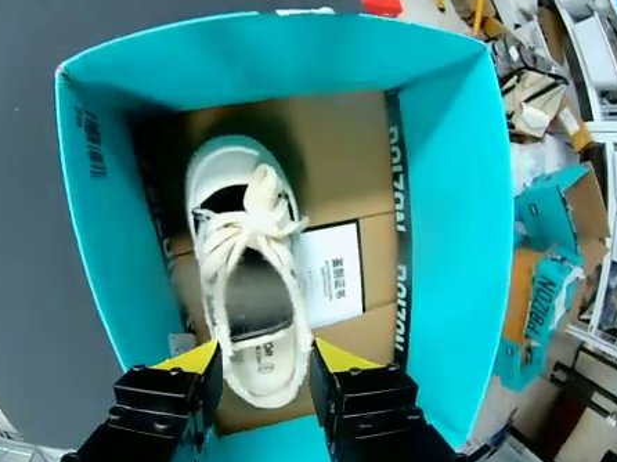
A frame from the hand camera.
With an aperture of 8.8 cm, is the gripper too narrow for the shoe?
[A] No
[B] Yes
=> [A] No
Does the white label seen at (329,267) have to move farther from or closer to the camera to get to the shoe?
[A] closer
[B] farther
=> [A] closer
